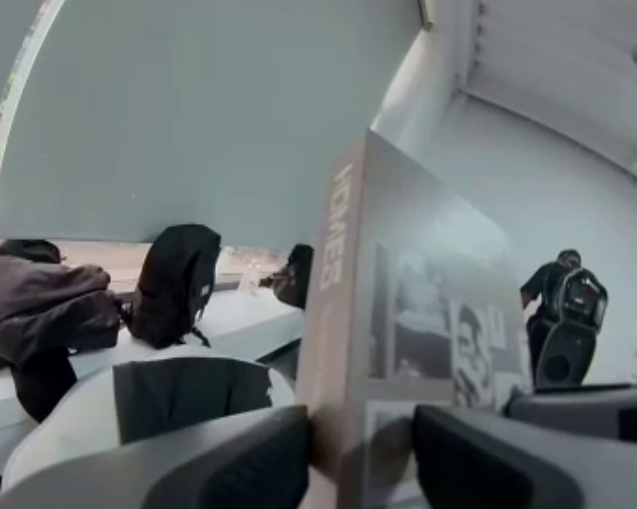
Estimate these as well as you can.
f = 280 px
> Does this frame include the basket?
No
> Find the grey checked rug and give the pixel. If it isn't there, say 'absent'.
absent
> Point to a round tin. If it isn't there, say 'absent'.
absent
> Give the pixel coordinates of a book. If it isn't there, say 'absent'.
x=390, y=292
